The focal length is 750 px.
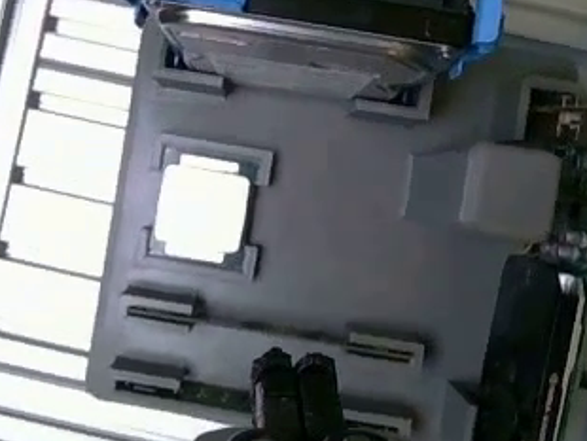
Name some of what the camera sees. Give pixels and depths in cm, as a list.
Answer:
- grey holder tray [353, 228]: 37.1 cm
- ram [275, 328]: 36.9 cm
- processor chip [201, 209]: 35.4 cm

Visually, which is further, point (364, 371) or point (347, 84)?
point (364, 371)

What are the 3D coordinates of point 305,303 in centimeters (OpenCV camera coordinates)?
(0.5, 4.1, 37.2)

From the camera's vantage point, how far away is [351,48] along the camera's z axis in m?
0.228

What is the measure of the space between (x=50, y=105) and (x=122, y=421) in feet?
0.546

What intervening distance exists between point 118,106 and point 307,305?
13.8cm

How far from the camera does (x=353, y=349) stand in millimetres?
355

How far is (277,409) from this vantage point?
131 mm

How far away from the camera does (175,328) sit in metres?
0.367

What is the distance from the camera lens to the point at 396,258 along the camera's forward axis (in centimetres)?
37.2

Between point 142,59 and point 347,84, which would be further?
point 142,59

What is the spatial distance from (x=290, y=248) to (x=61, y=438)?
0.153 meters

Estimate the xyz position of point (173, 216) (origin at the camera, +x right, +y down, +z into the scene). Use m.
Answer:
(-0.058, -0.002, 0.354)

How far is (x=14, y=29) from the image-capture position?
37.5cm

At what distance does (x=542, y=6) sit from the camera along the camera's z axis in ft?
1.237

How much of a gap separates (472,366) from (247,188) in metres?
0.140

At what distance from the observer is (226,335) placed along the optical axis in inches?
14.59

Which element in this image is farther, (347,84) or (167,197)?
(167,197)
